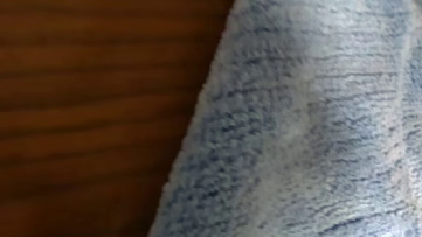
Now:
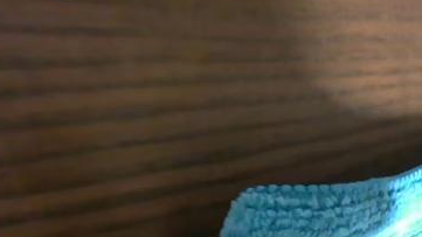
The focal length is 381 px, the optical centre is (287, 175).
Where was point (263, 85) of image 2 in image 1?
[117, 23]
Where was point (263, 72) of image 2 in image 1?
[115, 8]
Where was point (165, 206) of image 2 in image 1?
out of view
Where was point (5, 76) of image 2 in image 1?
out of view
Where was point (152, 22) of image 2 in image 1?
out of view
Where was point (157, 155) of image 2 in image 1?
out of view
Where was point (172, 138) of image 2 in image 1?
out of view
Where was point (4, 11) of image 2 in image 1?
out of view
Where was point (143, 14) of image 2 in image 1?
out of view
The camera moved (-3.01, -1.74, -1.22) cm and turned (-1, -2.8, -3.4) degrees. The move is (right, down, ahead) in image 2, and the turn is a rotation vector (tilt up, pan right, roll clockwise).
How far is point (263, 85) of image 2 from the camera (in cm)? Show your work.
Match in image 1: (117, 23)
Lens distortion: small
Without the rotation = (117, 23) rotated by (1, 2.8, 3.4) degrees = (147, 9)
Parallax in x = 147 - 263 = -116 px
Pixels from centre = 147 - 287 = -140 px
Depth = (focal length × move right - pixels from centre × move ahead) / parallax = (381 × (-3.01) - (-140) × (-1.22)) / (-116) = (-1146.81 - 170.8) / (-116) = -1317.61 / (-116) = 11.4 cm
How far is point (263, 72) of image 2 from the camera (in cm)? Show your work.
Match in image 1: (115, 8)
Lens distortion: small
Without the rotation = (115, 8) rotated by (1, 2.8, 3.4) degrees = (146, -6)
Parallax in x = 146 - 263 = -117 px
Pixels from centre = 146 - 287 = -141 px
Depth = (focal length × move right - pixels from centre × move ahead) / parallax = (381 × (-3.01) - (-141) × (-1.22)) / (-117) = (-1146.81 - 172.02) / (-117) = -1318.83 / (-117) = 11.3 cm
